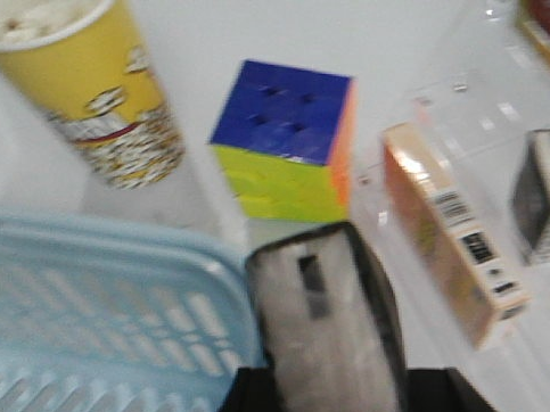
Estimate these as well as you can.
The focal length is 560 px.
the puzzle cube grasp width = 10.1 centimetres.
